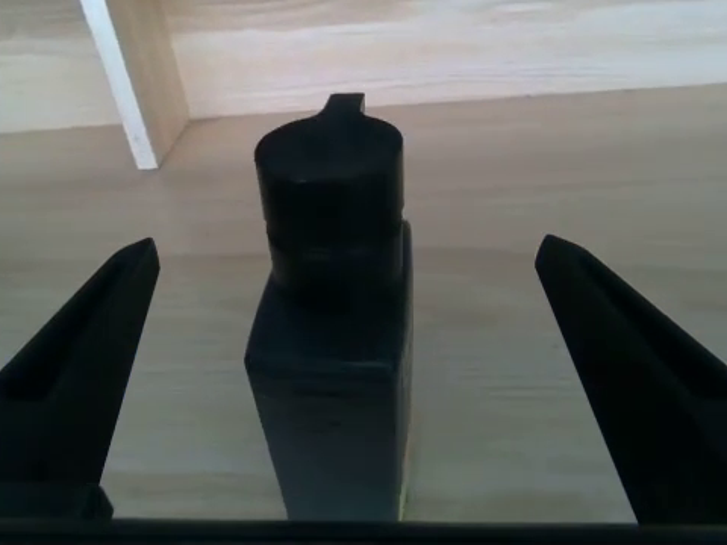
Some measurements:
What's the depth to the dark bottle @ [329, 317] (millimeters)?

102 mm or so.

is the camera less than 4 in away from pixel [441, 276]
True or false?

false

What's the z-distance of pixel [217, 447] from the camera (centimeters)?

That's 20.4 cm.

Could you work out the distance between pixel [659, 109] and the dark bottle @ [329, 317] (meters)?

It's about 0.421 m.

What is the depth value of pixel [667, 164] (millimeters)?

It's 359 mm away.

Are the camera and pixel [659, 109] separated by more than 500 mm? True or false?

false

